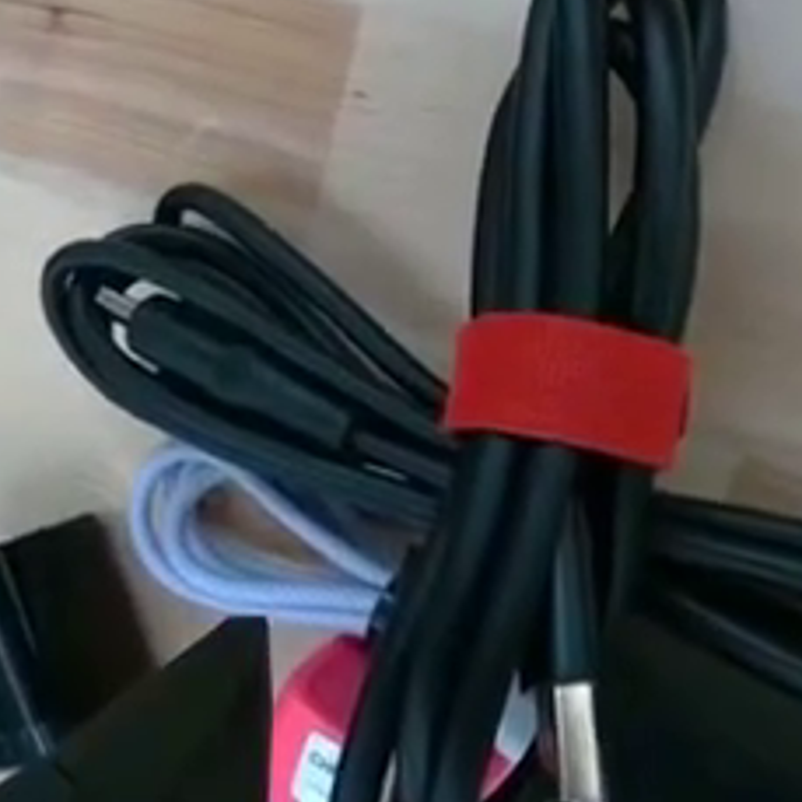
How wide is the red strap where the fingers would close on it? I'd estimate 1.4 cm.
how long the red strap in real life Best guess, 2.6 cm.
